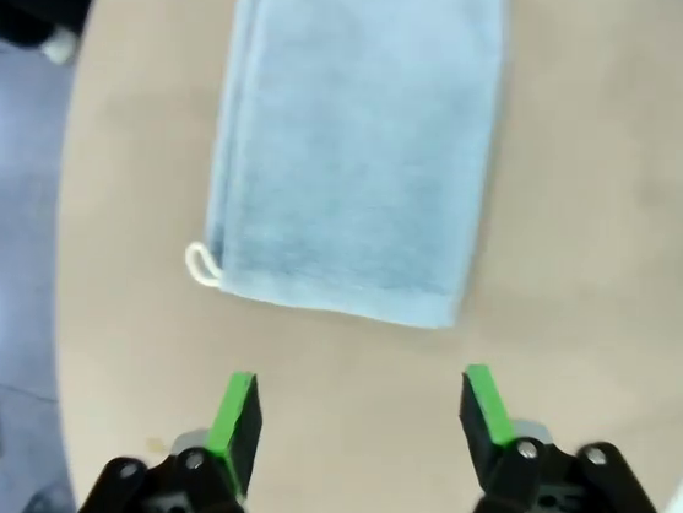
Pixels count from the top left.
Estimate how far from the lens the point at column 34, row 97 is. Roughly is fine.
Approximately 118 centimetres

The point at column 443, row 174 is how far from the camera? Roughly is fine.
Approximately 28 centimetres

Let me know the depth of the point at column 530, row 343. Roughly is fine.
Approximately 29 centimetres

